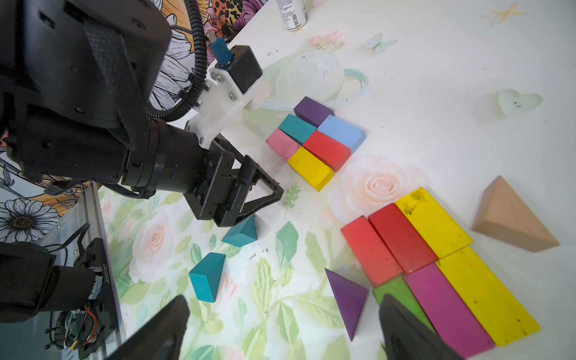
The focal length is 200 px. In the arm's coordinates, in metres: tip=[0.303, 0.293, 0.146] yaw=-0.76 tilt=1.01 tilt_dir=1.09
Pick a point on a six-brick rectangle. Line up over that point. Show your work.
Six-brick rectangle: pixel (314, 141)
Spot straight below the gripper: (338, 302)
Gap right in the image ≈ -0.007 m
Gap up in the image ≈ 0.183 m
Image right, in the arm's axes = (cos(yaw), sin(yaw)) = (cos(-0.76), sin(-0.76)) = (0.725, -0.689)
Image up, in the arm's axes = (-sin(yaw), cos(yaw)) = (0.689, 0.725)
Move = gap right * image right + gap up * image up = -0.007 * (0.725, -0.689) + 0.183 * (0.689, 0.725) = (0.121, 0.137) m
Goal = tip + move = (0.303, 0.293) + (0.121, 0.137) = (0.424, 0.430) m
Length of the move = sqrt(0.121^2 + 0.137^2) = 0.183 m
Lined up before moving (within 0.02 m)? 0.183 >= 0.02, so no
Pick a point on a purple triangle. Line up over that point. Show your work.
Purple triangle: pixel (347, 296)
Spot straight below the gripper: (338, 302)
Gap right in the image ≈ 0.015 m
Gap up in the image ≈ 0.005 m
Image right, in the arm's axes = (cos(yaw), sin(yaw)) = (cos(-0.76), sin(-0.76)) = (0.725, -0.689)
Image up, in the arm's axes = (-sin(yaw), cos(yaw)) = (0.689, 0.725)
Move = gap right * image right + gap up * image up = 0.015 * (0.725, -0.689) + 0.005 * (0.689, 0.725) = (0.014, -0.007) m
Goal = tip + move = (0.303, 0.293) + (0.014, -0.007) = (0.317, 0.286) m
Length of the move = sqrt(0.014^2 + (-0.007)^2) = 0.016 m
Lined up before moving (within 0.02 m)? 0.016 < 0.02, so yes
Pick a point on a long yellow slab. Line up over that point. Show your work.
Long yellow slab: pixel (486, 292)
Spot straight below the gripper: (338, 302)
Gap right in the image ≈ 0.118 m
Gap up in the image ≈ 0.007 m
Image right, in the arm's axes = (cos(yaw), sin(yaw)) = (cos(-0.76), sin(-0.76)) = (0.725, -0.689)
Image up, in the arm's axes = (-sin(yaw), cos(yaw)) = (0.689, 0.725)
Move = gap right * image right + gap up * image up = 0.118 * (0.725, -0.689) + 0.007 * (0.689, 0.725) = (0.090, -0.076) m
Goal = tip + move = (0.303, 0.293) + (0.090, -0.076) = (0.393, 0.217) m
Length of the move = sqrt(0.090^2 + (-0.076)^2) = 0.118 m
Lined up before moving (within 0.02 m)? 0.118 >= 0.02, so no
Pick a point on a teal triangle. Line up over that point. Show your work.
Teal triangle: pixel (241, 232)
Spot straight below the gripper: (338, 302)
Gap right in the image ≈ -0.104 m
Gap up in the image ≈ 0.072 m
Image right, in the arm's axes = (cos(yaw), sin(yaw)) = (cos(-0.76), sin(-0.76)) = (0.725, -0.689)
Image up, in the arm's axes = (-sin(yaw), cos(yaw)) = (0.689, 0.725)
Move = gap right * image right + gap up * image up = -0.104 * (0.725, -0.689) + 0.072 * (0.689, 0.725) = (-0.026, 0.124) m
Goal = tip + move = (0.303, 0.293) + (-0.026, 0.124) = (0.277, 0.417) m
Length of the move = sqrt((-0.026)^2 + 0.124^2) = 0.127 m
Lined up before moving (within 0.02 m)? 0.127 >= 0.02, so no
